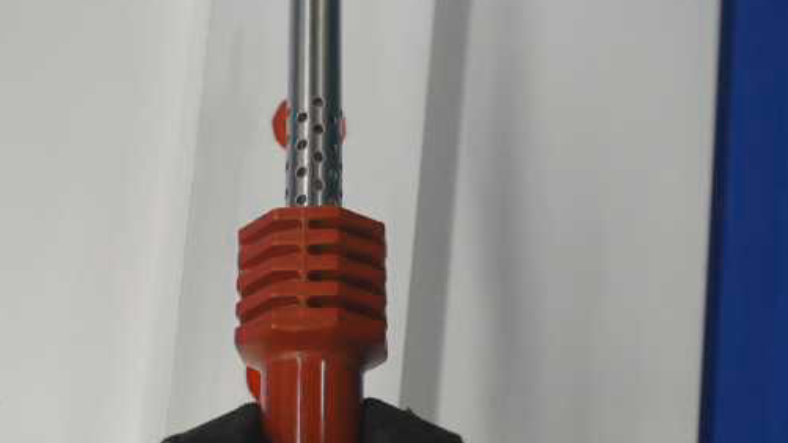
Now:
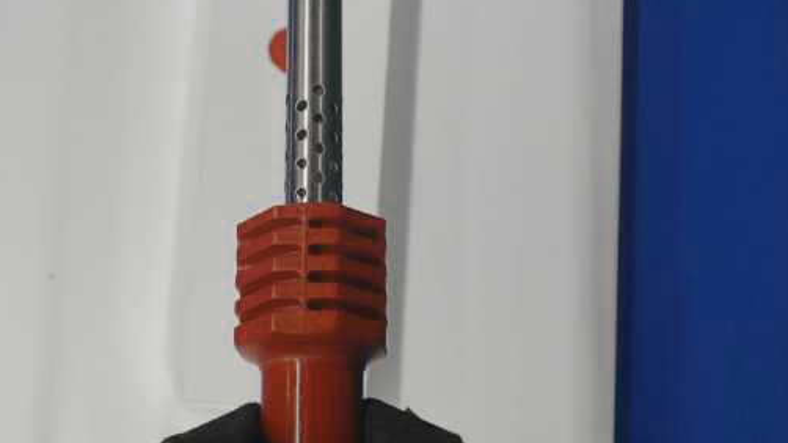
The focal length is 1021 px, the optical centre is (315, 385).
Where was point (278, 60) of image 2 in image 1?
[280, 135]
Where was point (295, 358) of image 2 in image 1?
moved
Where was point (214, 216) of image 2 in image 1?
[196, 329]
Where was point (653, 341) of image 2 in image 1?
out of view
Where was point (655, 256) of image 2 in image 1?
[742, 366]
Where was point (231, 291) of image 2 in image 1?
hidden
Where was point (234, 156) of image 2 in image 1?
[223, 252]
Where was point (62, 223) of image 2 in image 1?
[8, 328]
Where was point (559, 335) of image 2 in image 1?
out of view
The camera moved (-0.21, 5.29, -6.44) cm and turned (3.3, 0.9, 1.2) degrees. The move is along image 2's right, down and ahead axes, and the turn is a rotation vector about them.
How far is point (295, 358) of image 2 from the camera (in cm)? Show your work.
Same point in image 1: it moved, so can't triangulate
Depth by eye ≈ 15.3 cm
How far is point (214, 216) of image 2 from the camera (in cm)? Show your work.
Same point in image 1: (196, 329)
Lens distortion: small
Without the rotation = (196, 329) rotated by (-3.3, -0.9, -1.2) degrees = (179, 390)
Parallax in y = 390 − 216 = 174 px
Pixels from centre = 390 − 385 = 5 px
Depth = (focal length × move down − pixels from centre × move ahead) / parallax = (1021 × 5.29 − 5 × (-6.44)) / 174 = (5401.09 − (-32.2)) / 174 = 5433.29 / 174 = 31.2 cm
